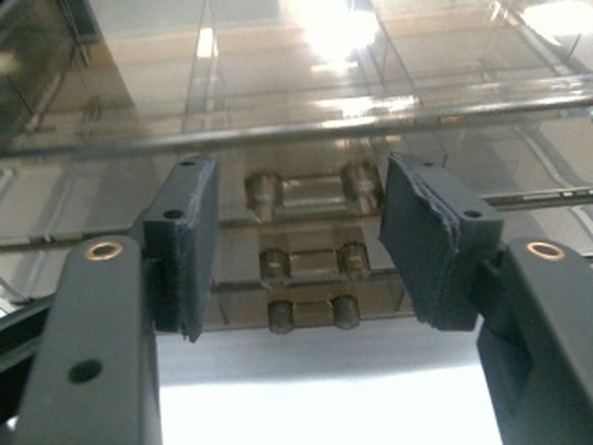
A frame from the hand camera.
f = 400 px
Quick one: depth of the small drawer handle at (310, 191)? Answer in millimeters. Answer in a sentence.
Looking through the camera, the small drawer handle at (310, 191) is about 111 millimeters away.

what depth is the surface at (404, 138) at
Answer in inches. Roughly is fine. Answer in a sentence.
The z-distance from the camera to the surface at (404, 138) is 4 inches.

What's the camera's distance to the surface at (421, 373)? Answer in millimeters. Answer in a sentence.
The estimated depth of the surface at (421, 373) from the camera is 159 millimeters.

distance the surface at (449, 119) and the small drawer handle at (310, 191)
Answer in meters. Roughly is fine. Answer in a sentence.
Measured point to point, the surface at (449, 119) and the small drawer handle at (310, 191) are 0.04 meters apart.

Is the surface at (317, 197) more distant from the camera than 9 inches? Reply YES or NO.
NO

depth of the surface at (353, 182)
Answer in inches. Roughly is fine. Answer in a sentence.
The distance between the lens and the surface at (353, 182) is 4 inches.

